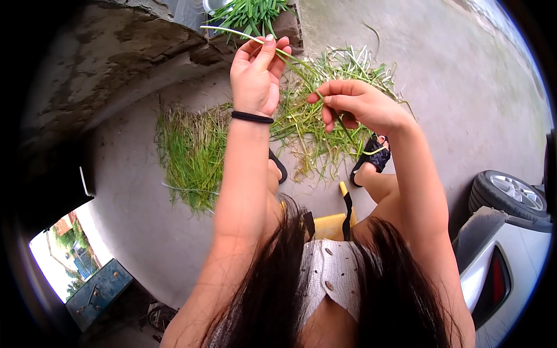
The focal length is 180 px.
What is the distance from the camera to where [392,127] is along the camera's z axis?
19.0 cm

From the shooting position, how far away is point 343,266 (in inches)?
9.98

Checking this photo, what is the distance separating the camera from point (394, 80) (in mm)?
581

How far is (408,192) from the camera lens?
217 mm

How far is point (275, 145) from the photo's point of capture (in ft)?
2.511

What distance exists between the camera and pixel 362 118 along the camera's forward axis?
20.0cm

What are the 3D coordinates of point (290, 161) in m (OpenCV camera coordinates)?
(0.017, -0.054, 0.772)

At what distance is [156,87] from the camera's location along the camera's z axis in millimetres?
667

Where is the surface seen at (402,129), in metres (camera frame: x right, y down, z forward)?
(0.147, -0.056, 0.186)

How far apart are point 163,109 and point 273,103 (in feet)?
3.182

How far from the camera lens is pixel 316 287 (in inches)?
7.93

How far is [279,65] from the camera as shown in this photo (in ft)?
0.718

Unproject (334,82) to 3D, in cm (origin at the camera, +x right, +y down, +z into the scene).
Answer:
(6.7, -12.7, 21.7)

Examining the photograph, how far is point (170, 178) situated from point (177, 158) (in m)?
0.178
